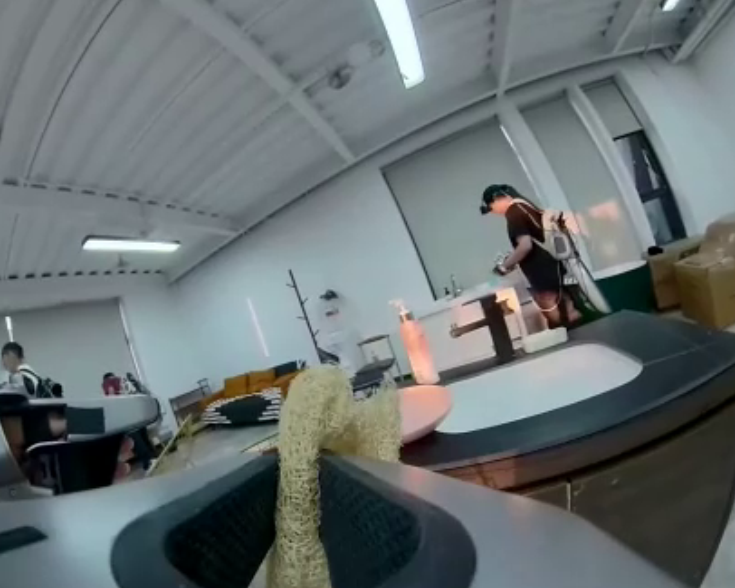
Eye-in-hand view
> depth from camera for point <194, 303>
Report lengths in m. Number only.
4.02
> Which sits in front relative to the camera, the plate or point <272, 228>?
plate
> Of the two, point <254, 411> and point <283, 136>, which one is farther back?
point <254, 411>
> Locate a faucet and estimate the distance from the camera (m).
<500, 328>, 0.74 m
